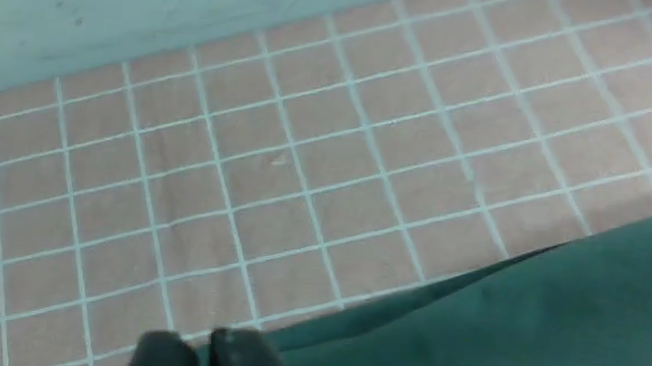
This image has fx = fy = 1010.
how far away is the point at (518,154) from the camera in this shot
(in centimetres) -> Depth: 63.3 cm.
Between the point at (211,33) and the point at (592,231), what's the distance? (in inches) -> About 10.4 in, straight-line.
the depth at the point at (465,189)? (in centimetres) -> 61.8 cm or so.
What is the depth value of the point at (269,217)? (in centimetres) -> Around 60.5 cm.
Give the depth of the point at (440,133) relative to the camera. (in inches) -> I'd estimate 25.3 in.
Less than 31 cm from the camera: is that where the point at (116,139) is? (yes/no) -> No
